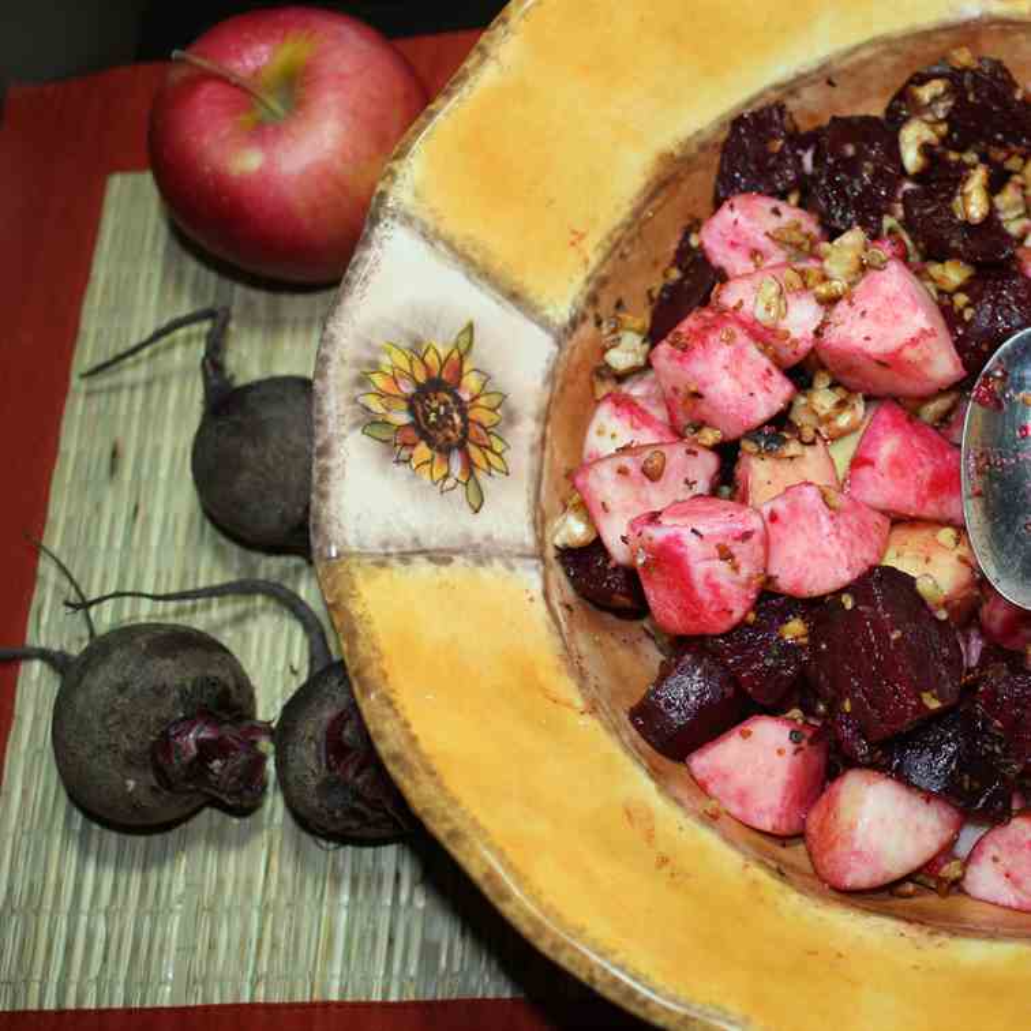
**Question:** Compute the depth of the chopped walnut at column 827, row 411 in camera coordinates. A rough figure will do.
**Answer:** About 45 cm.

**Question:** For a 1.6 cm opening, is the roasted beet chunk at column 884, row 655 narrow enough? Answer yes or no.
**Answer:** No.

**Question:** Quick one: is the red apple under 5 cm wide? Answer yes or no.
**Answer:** No.

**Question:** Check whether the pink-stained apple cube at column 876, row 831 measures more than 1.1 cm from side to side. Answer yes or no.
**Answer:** Yes.

